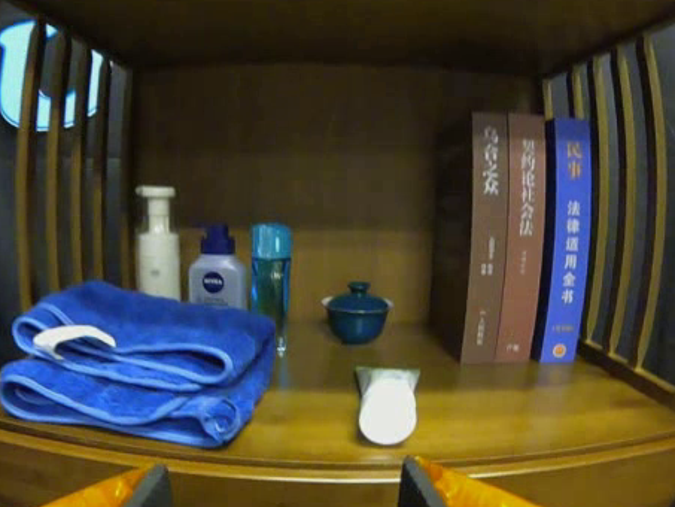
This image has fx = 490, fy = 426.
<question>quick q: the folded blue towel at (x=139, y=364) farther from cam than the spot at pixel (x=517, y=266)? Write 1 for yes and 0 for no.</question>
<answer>0</answer>
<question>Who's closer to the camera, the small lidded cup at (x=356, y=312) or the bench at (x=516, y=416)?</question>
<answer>the bench</answer>
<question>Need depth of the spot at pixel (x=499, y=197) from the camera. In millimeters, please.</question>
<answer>429 millimeters</answer>
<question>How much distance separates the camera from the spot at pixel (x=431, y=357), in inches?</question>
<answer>18.2 inches</answer>
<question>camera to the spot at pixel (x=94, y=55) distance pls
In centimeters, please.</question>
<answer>45.8 centimeters</answer>
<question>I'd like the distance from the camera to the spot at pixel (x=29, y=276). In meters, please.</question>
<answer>0.338 meters</answer>
